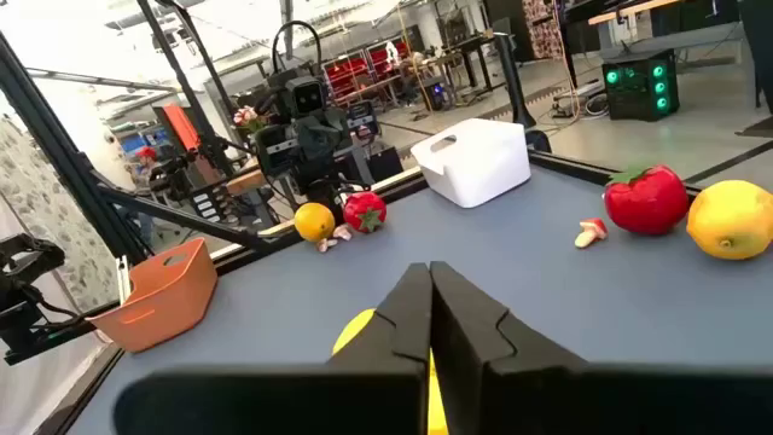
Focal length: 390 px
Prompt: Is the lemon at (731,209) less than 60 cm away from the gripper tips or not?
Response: Yes.

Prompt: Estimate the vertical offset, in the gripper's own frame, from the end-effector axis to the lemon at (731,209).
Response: 4.5 cm down.

